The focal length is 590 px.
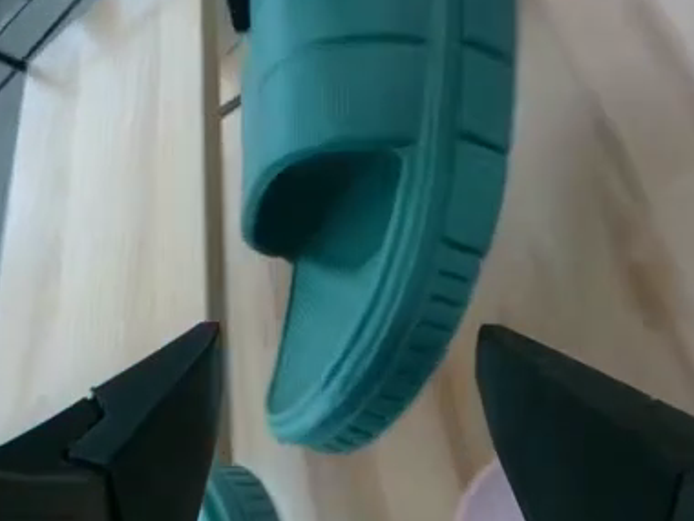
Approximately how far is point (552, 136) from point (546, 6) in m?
0.083

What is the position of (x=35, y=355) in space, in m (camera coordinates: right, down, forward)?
(-0.169, 0.051, 0.307)

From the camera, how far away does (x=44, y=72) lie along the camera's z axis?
403 millimetres

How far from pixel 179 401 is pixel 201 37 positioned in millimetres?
257

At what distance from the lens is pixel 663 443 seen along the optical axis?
0.067 meters

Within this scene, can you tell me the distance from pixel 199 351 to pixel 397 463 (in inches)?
10.49

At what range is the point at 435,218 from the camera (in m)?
0.113

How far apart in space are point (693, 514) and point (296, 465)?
0.335 meters

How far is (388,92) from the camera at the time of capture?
0.115 metres

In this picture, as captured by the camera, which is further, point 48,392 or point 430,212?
point 48,392

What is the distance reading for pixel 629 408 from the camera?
0.075 meters

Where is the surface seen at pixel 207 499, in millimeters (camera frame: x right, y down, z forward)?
(-41, 69, 170)

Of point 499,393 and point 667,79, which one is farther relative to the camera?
point 667,79

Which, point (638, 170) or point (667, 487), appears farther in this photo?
point (638, 170)

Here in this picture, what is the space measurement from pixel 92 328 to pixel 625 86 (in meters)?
0.294

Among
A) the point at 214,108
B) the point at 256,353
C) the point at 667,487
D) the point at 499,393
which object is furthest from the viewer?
the point at 256,353

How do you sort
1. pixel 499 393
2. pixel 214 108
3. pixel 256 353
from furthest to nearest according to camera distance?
pixel 256 353, pixel 214 108, pixel 499 393

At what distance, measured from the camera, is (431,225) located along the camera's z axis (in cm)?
11.3

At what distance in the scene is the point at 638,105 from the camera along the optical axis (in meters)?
0.304

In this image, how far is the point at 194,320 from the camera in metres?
0.239

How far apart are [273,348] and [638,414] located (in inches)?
13.59

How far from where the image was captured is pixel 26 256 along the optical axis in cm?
34.5

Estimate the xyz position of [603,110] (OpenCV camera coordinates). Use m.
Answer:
(0.131, -0.077, 0.313)
